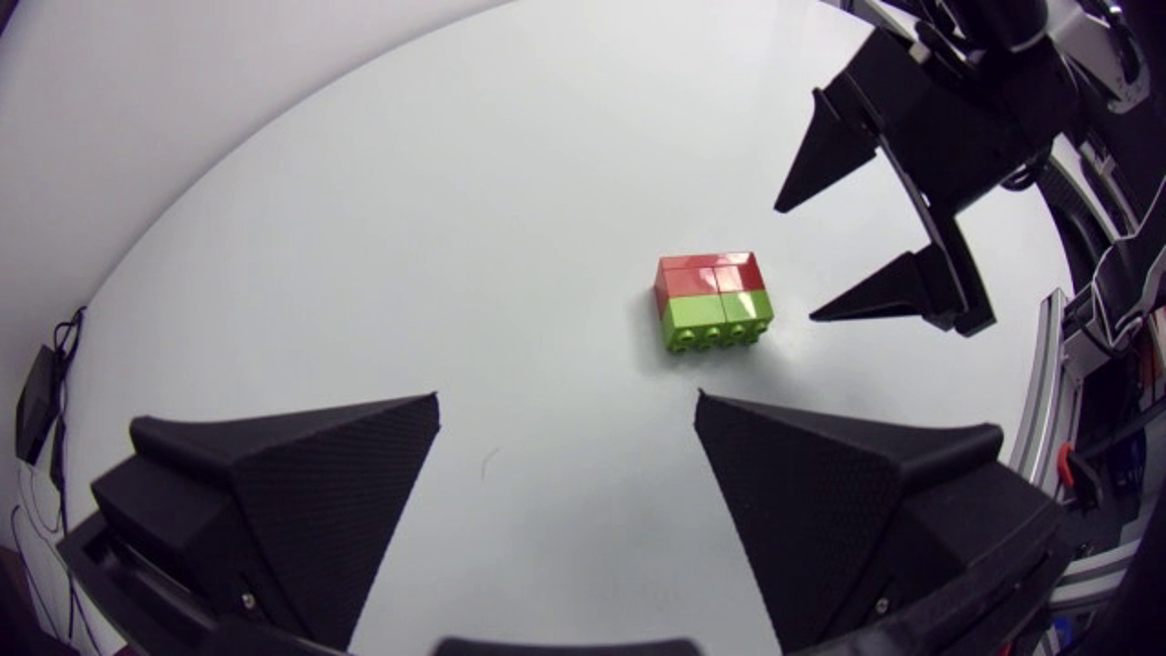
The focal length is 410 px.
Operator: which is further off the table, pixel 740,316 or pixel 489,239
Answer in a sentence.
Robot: Pixel 740,316 is higher.
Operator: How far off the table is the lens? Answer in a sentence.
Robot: It's 23.7 cm up.
